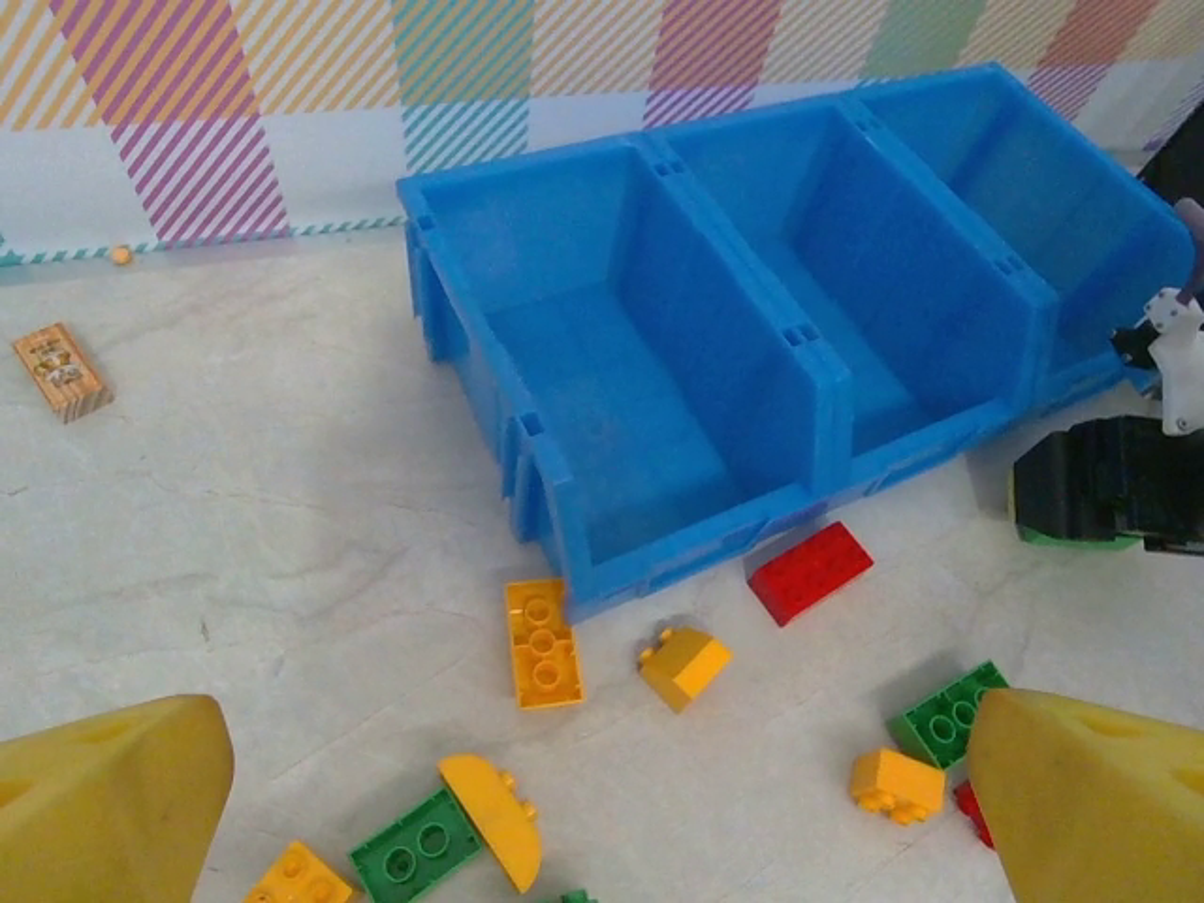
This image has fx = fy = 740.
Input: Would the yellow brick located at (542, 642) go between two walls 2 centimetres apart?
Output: No.
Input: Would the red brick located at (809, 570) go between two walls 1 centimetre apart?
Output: No.
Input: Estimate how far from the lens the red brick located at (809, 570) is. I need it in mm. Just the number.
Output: 406
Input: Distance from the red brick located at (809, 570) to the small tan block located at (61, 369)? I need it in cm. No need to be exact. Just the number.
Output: 44
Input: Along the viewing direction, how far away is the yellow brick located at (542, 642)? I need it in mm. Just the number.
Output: 369
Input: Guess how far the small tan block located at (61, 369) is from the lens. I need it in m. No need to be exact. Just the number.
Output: 0.42
